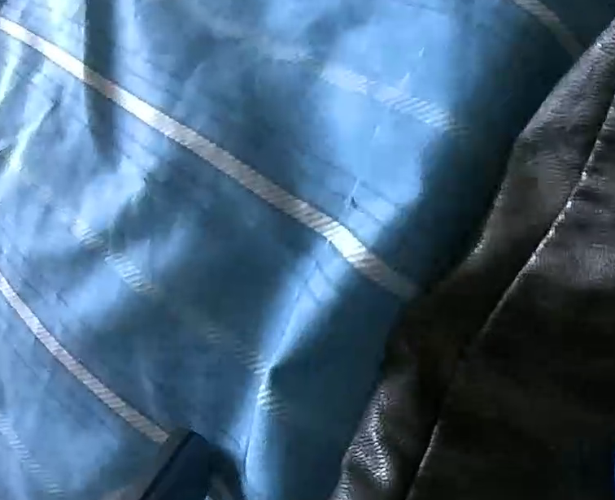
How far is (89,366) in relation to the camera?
115mm

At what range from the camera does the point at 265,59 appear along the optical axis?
112 millimetres

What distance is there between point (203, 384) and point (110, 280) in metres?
0.035

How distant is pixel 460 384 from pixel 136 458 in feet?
0.259

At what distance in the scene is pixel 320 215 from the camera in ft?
0.337

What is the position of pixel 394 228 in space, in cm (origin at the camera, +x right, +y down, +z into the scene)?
(1.7, -0.4, 9.8)

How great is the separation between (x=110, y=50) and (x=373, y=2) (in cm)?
7.5

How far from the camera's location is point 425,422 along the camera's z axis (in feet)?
0.307

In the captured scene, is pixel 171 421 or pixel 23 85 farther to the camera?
pixel 23 85

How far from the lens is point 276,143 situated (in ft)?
0.354

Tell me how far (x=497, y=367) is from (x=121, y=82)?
0.384 ft

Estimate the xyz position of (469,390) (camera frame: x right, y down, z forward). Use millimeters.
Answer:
(32, 28, 93)

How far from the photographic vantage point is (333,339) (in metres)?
0.100

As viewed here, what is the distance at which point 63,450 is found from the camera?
0.115 metres

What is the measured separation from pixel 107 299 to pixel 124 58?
6.5 centimetres

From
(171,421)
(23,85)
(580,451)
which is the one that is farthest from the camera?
(23,85)

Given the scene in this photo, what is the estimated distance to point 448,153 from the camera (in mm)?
97

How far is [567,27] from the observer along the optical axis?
0.096 meters

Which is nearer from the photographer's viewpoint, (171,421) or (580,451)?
(580,451)

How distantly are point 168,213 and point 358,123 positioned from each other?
1.86 inches

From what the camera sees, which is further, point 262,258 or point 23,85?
point 23,85

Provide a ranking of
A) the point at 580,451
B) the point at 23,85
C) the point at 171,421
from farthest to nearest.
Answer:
the point at 23,85 → the point at 171,421 → the point at 580,451

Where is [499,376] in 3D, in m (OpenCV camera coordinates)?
(0.038, 0.025, 0.092)
